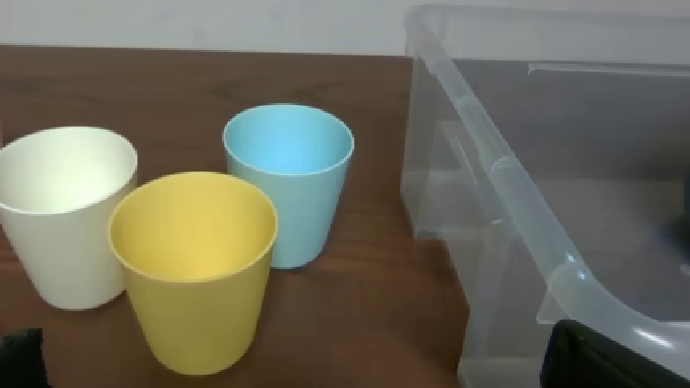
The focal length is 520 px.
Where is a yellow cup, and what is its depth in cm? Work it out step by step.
Pixel: (193, 224)
Edges: (174, 176), (240, 358)
Size in pixels = sqrt((240 - 174)^2 + (358 - 176)^2) = 194 px
Physical size ≈ 10.0 cm
Depth = focal length * physical size / size in pixels = 520 * 10.0 / 194 = 26.8 cm
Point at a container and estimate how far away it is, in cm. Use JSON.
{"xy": [565, 99], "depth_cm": 37.5}
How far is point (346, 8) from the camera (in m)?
0.579
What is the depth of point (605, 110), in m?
0.381
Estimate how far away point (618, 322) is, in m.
0.140
